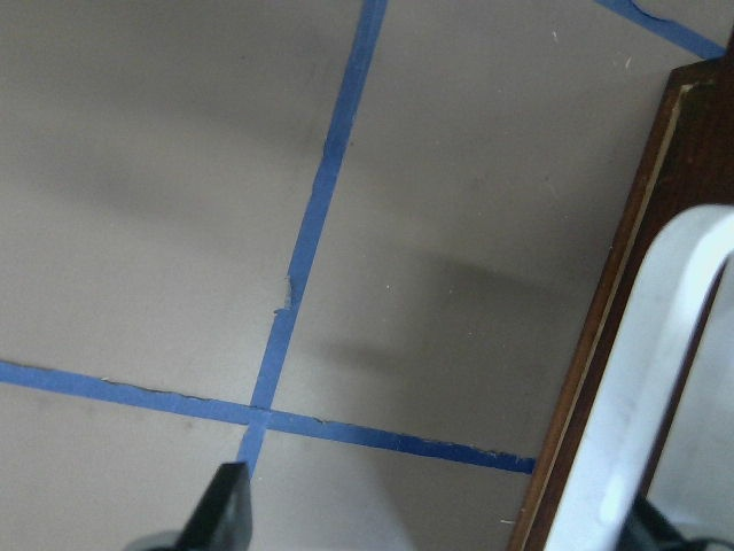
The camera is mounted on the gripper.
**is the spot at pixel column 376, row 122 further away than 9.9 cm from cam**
yes

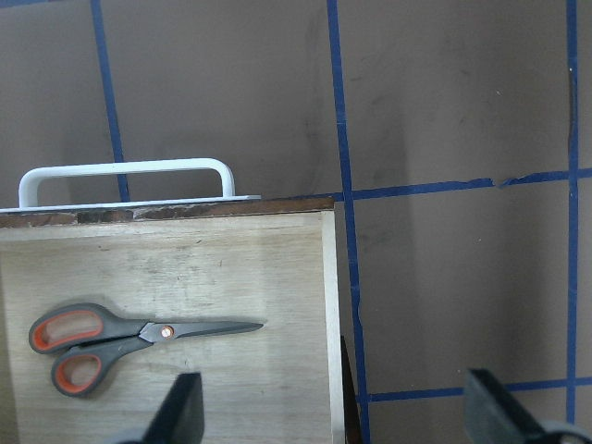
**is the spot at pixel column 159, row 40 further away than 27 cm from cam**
yes

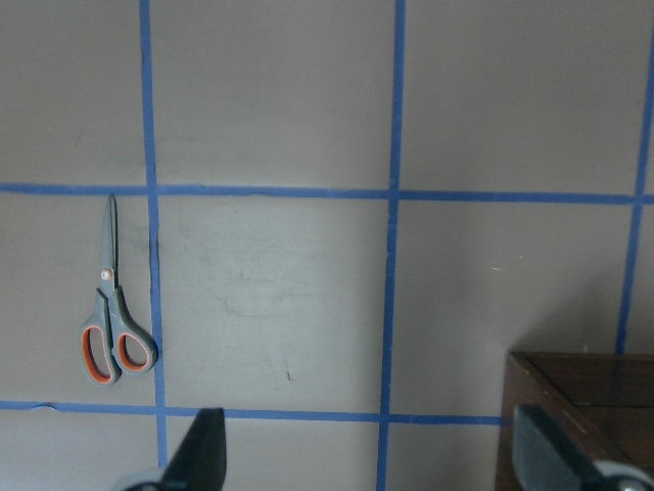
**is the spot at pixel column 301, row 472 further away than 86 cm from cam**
no

